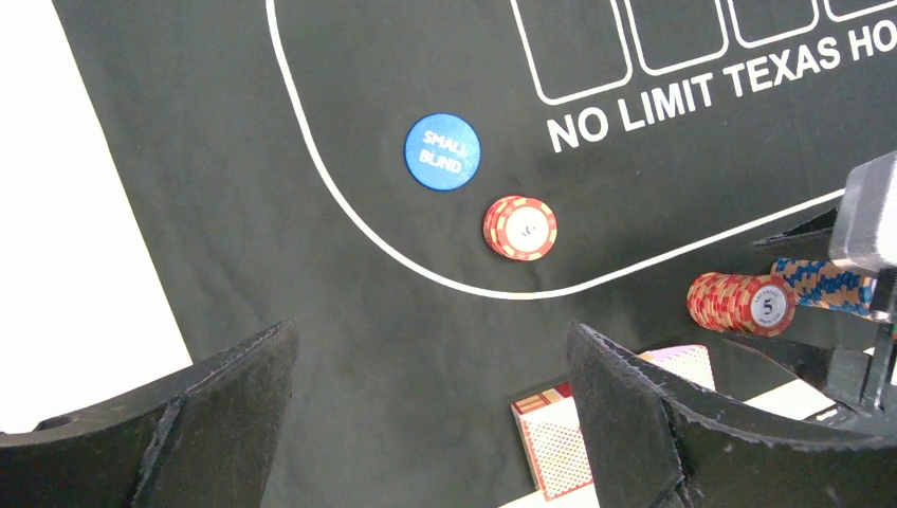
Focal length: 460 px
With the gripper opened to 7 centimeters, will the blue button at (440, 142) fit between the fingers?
Yes.
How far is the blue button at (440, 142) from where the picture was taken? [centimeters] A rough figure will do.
29 centimeters.
